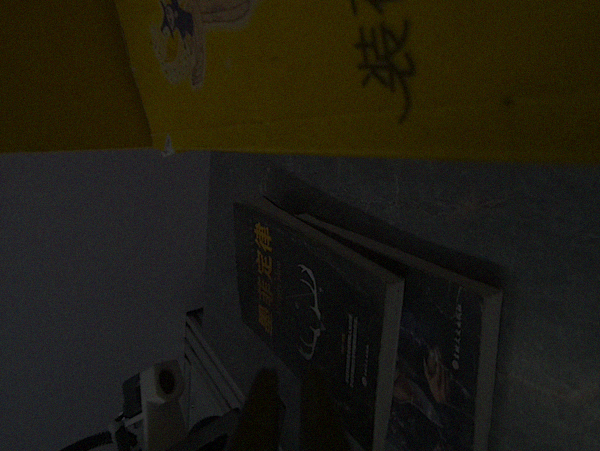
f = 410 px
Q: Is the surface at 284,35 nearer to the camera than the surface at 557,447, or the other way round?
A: surface at 284,35
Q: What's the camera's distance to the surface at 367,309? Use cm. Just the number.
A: 33.3
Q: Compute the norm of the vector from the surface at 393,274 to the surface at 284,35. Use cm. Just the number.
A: 24.3
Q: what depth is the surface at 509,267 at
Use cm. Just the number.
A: 27.3
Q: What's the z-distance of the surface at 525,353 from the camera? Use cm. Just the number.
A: 27.6
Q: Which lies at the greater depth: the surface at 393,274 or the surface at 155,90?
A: surface at 393,274
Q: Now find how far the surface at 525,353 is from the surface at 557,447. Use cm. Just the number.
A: 4.9
